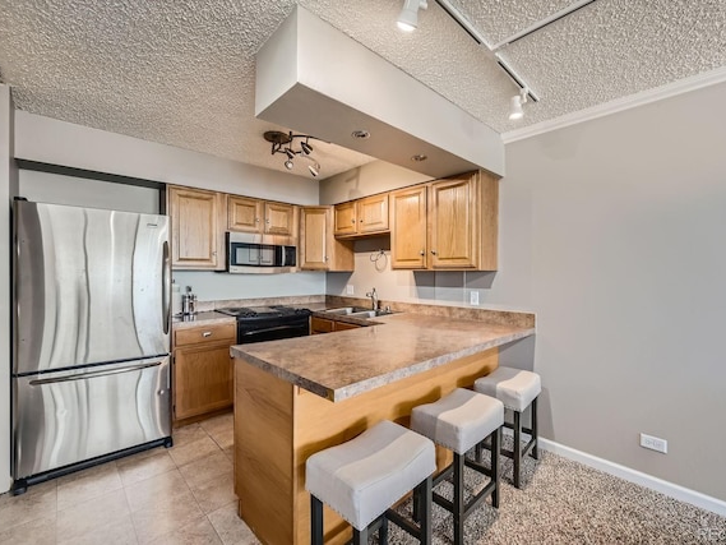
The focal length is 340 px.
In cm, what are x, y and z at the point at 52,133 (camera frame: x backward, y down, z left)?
(-276, -110, 245)

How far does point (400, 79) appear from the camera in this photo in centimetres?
196

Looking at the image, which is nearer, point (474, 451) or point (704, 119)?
point (704, 119)

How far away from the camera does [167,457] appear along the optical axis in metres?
2.59

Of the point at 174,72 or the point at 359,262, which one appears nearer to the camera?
the point at 174,72

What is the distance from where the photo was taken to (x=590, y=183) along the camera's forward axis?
2401 mm

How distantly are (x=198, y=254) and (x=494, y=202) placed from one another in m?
2.83

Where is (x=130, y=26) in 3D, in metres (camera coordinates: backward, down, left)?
(-1.70, -1.21, 1.14)

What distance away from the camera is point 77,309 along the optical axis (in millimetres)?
2361

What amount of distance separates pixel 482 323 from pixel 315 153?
2.33 metres

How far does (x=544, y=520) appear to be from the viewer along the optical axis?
6.12 feet

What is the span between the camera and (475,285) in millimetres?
3082

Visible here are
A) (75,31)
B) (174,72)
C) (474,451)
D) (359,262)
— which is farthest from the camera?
(359,262)

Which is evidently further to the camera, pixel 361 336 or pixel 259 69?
pixel 361 336

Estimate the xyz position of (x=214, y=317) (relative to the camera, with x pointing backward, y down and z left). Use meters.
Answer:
(-3.34, 0.44, 1.44)

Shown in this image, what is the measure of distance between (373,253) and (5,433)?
10.8 feet

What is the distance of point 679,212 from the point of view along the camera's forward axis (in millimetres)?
2050

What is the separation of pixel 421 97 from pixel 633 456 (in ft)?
8.90

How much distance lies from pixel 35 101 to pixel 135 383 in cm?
215

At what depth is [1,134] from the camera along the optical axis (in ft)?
7.45

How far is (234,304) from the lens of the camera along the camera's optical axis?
3.94 meters

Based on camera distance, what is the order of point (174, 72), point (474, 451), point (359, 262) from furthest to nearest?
point (359, 262) → point (474, 451) → point (174, 72)

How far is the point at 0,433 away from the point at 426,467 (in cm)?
268
